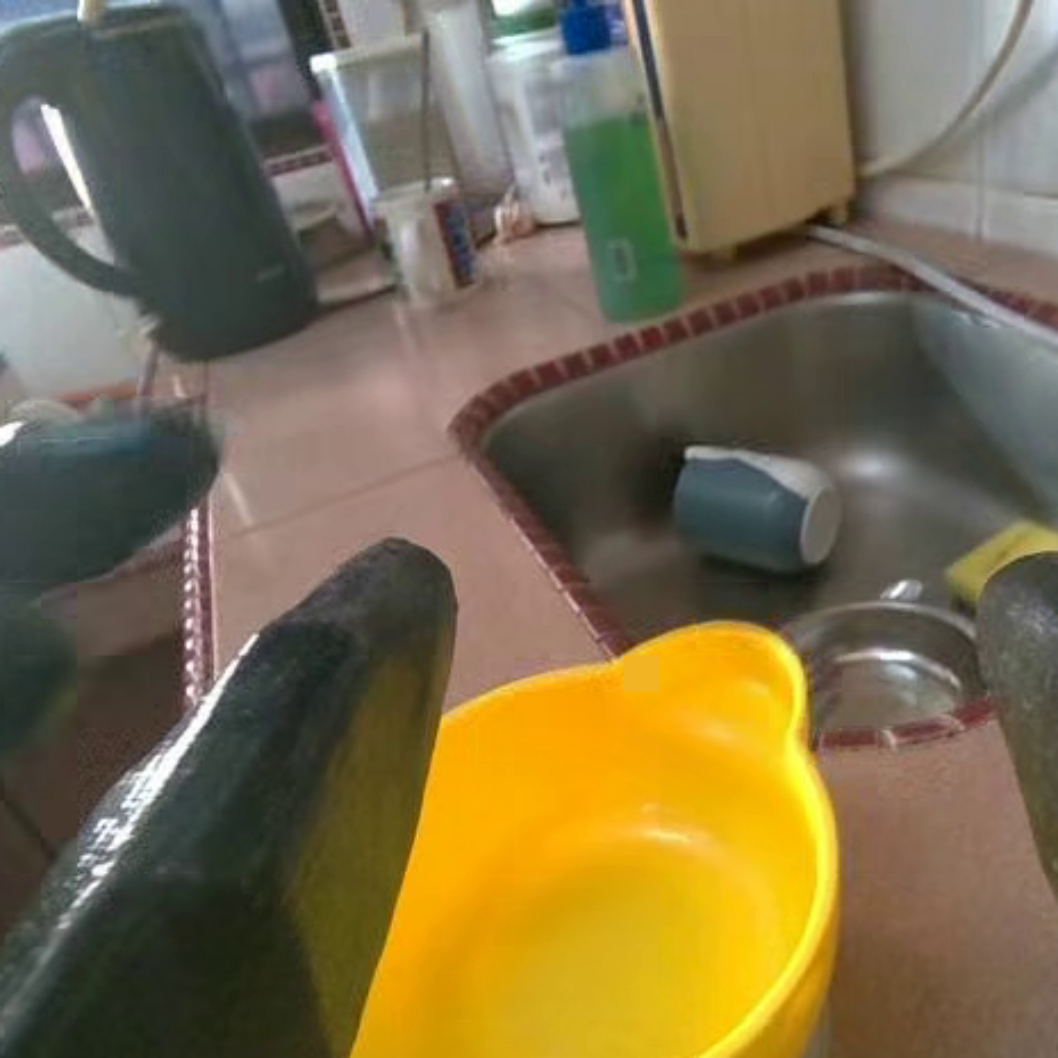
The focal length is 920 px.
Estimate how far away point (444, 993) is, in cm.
20.8
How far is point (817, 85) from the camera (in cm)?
68.8
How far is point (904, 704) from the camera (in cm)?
48.8
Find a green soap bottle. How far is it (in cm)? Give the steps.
Location: (601, 85)
Edges: (569, 169), (654, 152)
Size in pixels = √((654 - 569)² + (169 - 152)²) = 87 px
Actual size ≈ 5.8 cm
Distance = focal length × actual size / size in pixels = 920 × 5.8 / 87 = 61.3 cm
